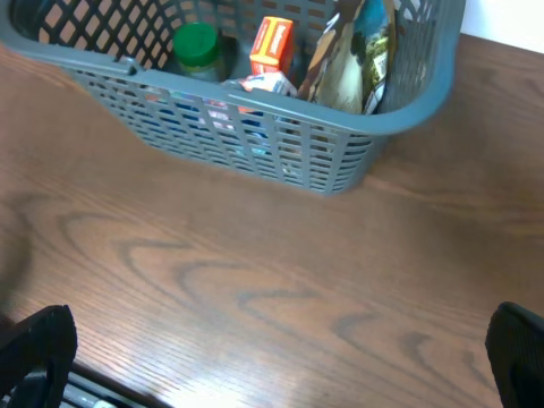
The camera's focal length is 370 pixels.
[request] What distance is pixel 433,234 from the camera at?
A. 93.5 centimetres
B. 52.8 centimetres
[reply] B
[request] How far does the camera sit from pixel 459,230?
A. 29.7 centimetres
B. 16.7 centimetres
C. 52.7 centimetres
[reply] C
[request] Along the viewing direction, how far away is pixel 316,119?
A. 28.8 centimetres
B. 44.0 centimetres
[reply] A
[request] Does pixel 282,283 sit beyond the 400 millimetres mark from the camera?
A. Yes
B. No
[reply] A
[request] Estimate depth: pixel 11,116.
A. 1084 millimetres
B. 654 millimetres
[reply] B
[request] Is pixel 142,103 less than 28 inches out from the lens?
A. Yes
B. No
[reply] A
